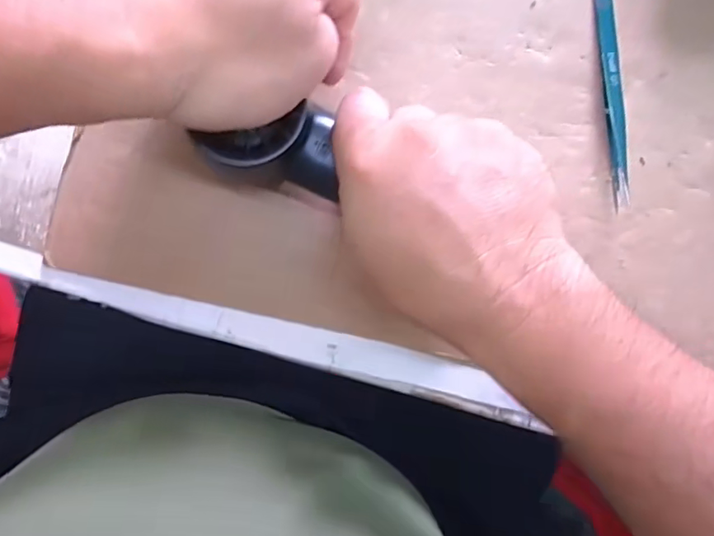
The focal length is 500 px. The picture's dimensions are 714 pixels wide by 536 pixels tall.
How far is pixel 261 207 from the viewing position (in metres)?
0.300

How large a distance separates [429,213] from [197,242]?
15.0cm

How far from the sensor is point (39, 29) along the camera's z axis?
0.146m

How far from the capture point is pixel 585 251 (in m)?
0.305

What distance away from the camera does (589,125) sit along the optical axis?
0.298 metres

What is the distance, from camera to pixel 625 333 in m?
0.199

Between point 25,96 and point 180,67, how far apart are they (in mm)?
50

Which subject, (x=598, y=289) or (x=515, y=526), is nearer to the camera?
(x=598, y=289)

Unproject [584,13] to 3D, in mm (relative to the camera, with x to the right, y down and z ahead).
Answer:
(134, -150, 295)

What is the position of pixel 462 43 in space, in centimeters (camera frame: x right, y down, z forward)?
(6.1, -13.1, 29.0)

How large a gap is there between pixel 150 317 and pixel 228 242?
0.199ft

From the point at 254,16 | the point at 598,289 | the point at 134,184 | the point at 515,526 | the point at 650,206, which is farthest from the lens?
the point at 515,526

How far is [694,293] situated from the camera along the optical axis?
0.312 metres

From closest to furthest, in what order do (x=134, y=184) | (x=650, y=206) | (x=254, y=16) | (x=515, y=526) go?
(x=254, y=16) → (x=134, y=184) → (x=650, y=206) → (x=515, y=526)

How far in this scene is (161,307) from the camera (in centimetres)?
28.5

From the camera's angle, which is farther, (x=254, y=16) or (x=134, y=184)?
(x=134, y=184)

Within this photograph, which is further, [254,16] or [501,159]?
[501,159]

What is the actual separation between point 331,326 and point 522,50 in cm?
19.9

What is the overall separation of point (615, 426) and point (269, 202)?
20.9 cm

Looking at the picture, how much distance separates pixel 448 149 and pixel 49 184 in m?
0.215

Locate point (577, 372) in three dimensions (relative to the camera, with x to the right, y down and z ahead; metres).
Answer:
(0.085, 0.040, 0.197)

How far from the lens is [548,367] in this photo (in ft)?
0.657

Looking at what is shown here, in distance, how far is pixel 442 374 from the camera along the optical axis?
0.303 meters
